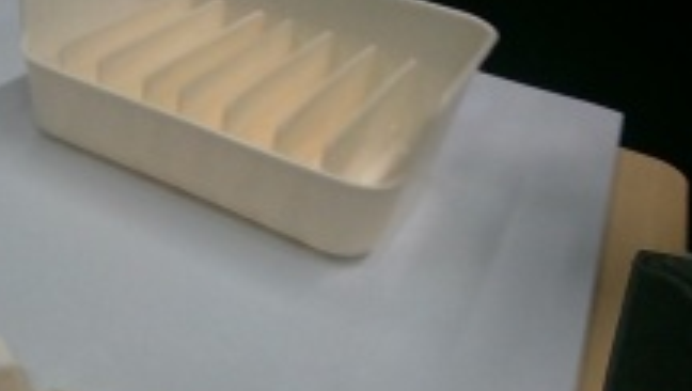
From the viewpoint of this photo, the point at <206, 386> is 26.9 cm away.
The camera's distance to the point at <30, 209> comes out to 33.5 cm.
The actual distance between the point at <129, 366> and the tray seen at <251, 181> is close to 11.3 cm.
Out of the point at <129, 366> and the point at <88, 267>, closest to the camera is the point at <129, 366>.
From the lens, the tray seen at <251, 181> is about 34.1 cm away.
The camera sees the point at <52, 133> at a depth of 38.3 cm.
